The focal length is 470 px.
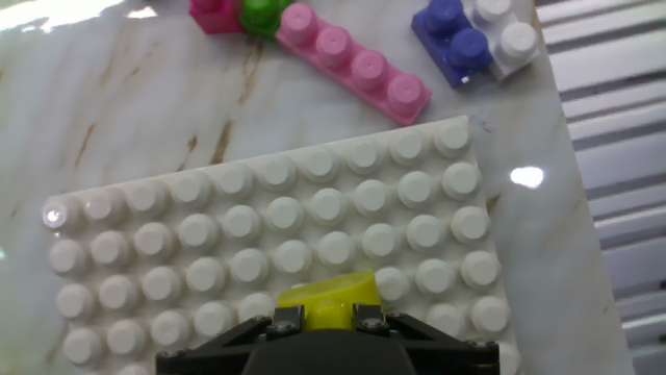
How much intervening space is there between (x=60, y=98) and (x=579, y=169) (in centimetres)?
41.7

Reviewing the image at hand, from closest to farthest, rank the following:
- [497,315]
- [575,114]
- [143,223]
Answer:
[497,315], [143,223], [575,114]

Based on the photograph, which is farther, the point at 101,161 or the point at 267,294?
the point at 101,161

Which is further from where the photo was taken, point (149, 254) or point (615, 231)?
point (615, 231)

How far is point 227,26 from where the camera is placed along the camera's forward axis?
1.212ft

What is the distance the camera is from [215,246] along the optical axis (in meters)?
0.340

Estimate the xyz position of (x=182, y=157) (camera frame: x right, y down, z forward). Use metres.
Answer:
(-0.123, -0.020, 0.377)

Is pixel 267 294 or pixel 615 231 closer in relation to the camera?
pixel 267 294

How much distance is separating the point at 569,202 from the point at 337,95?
197mm

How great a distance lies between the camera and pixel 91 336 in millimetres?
332

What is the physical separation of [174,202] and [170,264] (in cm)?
4.5

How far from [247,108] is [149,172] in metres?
0.093

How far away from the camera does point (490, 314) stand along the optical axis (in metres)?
0.320

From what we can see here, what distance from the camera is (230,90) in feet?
1.245

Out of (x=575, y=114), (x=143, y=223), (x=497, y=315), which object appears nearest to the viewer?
(x=497, y=315)

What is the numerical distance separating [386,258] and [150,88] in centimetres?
23.3

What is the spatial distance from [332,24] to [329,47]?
5.2cm

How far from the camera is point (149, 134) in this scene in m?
0.380

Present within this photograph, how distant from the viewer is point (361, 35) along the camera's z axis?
1.241 feet

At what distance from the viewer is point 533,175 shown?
0.364m

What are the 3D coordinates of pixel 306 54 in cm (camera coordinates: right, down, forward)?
(-2.3, -9.8, 35.9)

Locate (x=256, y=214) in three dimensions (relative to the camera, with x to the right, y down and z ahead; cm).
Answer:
(-5.7, 2.2, 33.6)

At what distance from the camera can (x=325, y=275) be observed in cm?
33.7
